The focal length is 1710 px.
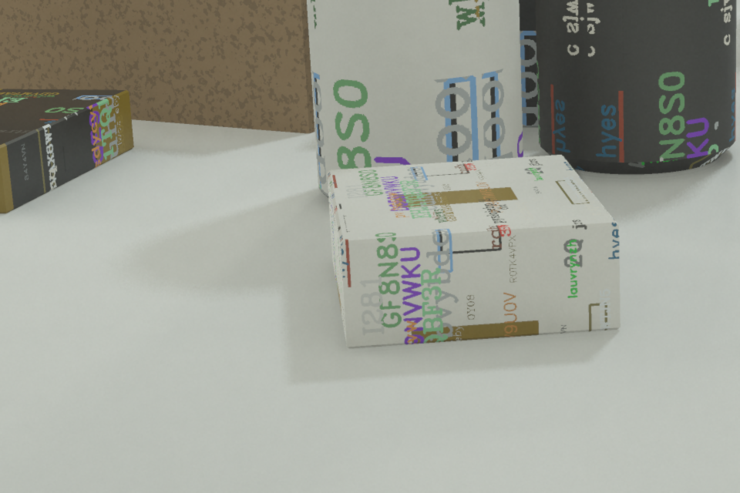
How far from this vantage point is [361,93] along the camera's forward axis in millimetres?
576

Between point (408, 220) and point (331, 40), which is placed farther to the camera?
point (331, 40)

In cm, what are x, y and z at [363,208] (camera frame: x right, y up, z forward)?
(-0.2, 1.1, 47.9)

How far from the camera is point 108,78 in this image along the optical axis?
77.6 cm

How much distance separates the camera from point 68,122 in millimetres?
659

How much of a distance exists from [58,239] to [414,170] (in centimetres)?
13.5

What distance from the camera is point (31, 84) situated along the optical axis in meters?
0.802

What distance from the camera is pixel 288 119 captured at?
28.69 inches

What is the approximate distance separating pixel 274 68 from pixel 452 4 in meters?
0.175

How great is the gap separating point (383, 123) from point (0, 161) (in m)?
0.142

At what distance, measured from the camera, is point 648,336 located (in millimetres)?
453

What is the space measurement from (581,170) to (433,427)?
0.837 ft

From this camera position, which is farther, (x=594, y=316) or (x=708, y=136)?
(x=708, y=136)

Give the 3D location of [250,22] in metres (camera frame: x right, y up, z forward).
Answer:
(-0.051, 0.095, 0.726)

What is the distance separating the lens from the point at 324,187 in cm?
60.4

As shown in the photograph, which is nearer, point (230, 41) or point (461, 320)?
point (461, 320)

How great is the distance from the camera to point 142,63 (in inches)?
30.05
